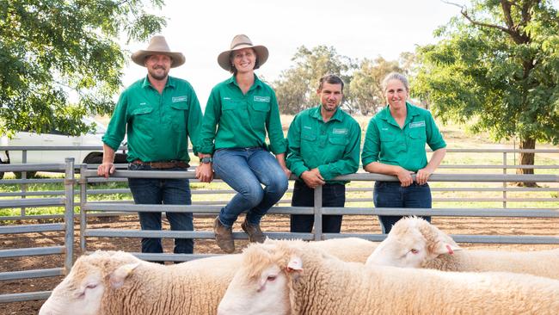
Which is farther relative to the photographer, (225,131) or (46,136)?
(46,136)

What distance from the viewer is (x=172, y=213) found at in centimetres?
482

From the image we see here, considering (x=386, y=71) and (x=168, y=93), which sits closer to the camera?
(x=168, y=93)

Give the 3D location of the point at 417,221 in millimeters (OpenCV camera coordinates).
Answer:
(1011, 469, 3941)

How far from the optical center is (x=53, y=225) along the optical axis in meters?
4.71

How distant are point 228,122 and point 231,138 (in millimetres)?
135

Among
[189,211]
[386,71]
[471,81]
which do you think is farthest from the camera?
[386,71]

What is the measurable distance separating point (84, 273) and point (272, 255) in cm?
117

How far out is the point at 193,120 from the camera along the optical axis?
470 centimetres

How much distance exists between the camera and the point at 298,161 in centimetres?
465

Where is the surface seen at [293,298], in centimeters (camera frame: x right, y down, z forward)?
(8, 79, 301)

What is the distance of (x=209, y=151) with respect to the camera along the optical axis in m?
4.41

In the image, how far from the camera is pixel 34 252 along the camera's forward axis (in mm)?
4691

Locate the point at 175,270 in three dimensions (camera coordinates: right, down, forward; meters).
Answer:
(-0.70, 0.75, 3.59)

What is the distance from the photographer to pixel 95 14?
26.6 feet

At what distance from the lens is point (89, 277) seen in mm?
3264

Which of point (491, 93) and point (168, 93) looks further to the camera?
point (491, 93)

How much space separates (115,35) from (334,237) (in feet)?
20.7

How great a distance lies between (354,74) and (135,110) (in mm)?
56100

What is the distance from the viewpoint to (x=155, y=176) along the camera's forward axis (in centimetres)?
445

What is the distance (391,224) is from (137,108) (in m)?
2.45

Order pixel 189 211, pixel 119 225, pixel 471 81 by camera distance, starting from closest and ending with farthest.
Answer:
pixel 189 211, pixel 119 225, pixel 471 81

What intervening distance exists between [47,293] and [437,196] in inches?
449
